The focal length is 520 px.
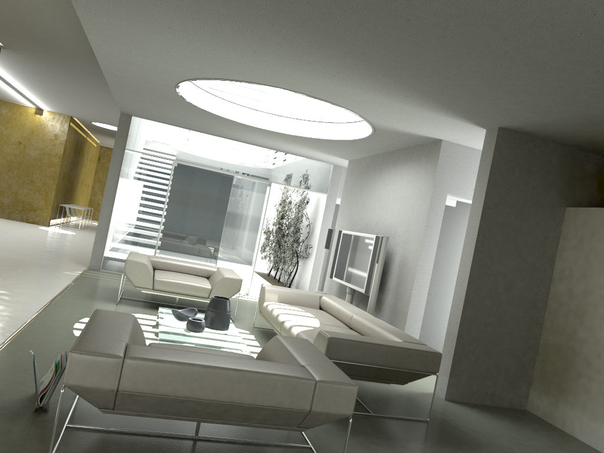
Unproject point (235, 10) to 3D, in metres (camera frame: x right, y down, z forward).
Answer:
(-0.45, -1.46, 3.53)

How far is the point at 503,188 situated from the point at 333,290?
158 inches

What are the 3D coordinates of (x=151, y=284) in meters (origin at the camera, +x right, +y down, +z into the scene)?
(-1.87, 0.72, 6.49)

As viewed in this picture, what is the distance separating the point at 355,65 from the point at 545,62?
1.39 metres

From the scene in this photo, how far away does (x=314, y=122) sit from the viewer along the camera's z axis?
7.60m

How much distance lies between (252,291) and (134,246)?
2.40 metres

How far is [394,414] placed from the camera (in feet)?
14.1

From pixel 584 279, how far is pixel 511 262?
25.8 inches

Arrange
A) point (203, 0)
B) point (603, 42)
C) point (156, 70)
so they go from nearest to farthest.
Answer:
point (603, 42) → point (203, 0) → point (156, 70)

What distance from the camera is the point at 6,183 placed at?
1490 centimetres

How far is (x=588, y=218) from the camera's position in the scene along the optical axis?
502cm

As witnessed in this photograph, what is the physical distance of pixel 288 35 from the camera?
149 inches

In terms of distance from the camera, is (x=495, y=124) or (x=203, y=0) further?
(x=495, y=124)

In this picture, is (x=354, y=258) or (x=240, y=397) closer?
(x=240, y=397)

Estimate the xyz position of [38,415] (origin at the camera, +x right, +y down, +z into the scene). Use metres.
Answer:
(-1.50, 1.08, 2.99)

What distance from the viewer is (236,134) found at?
343 inches

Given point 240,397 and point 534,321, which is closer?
point 240,397

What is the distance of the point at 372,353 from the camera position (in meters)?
4.13

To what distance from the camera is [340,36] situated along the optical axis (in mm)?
3623

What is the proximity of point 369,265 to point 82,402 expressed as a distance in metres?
4.24

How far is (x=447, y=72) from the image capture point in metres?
3.88

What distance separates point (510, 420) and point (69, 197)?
16514mm

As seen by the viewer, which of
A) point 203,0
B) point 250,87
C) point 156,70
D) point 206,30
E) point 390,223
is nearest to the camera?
point 203,0
